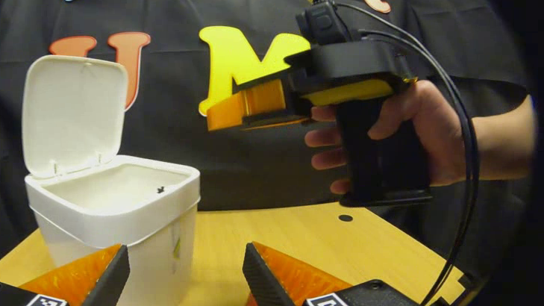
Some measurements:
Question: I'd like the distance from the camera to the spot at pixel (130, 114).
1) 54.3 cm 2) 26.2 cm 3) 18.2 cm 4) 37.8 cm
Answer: 1

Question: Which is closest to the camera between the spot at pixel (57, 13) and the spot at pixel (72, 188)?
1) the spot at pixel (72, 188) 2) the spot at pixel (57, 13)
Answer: 1

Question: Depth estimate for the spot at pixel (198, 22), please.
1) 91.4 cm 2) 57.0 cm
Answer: 2

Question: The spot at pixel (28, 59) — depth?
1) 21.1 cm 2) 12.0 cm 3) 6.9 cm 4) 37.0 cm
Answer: 4

